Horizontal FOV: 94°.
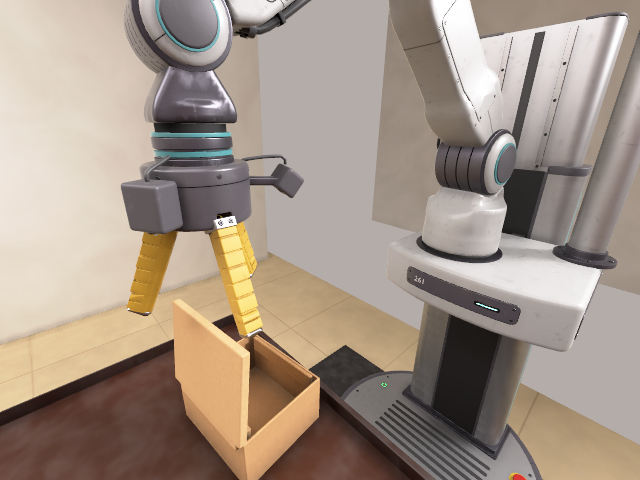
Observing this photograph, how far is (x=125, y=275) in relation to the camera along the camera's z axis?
188.8cm

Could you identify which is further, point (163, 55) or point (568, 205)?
point (568, 205)

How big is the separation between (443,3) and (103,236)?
201.0 cm

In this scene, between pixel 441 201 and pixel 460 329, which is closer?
pixel 441 201

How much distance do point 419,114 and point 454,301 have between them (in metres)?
3.017

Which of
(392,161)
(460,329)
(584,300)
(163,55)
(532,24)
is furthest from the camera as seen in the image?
(392,161)

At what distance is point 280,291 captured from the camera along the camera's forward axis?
212.6cm

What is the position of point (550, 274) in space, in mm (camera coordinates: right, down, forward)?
(366, 55, 475)

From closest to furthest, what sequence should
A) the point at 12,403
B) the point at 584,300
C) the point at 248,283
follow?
the point at 248,283
the point at 584,300
the point at 12,403

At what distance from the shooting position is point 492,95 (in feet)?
1.411

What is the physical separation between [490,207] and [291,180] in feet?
1.230

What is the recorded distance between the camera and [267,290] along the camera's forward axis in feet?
7.006

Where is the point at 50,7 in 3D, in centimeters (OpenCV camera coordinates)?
(-123.4, -106.5, 137.1)

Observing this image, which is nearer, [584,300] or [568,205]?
[584,300]

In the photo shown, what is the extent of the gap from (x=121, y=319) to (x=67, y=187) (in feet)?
2.607

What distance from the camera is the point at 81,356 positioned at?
1500 millimetres

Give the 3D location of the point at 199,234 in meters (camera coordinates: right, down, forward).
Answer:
(-0.865, -0.039, 2.148)

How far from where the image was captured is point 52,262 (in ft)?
5.323

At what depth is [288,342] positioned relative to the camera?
1625 millimetres

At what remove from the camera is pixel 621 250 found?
2.185 meters

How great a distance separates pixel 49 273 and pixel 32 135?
715 millimetres

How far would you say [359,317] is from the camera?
1.851 m

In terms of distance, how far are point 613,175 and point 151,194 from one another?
0.637 m
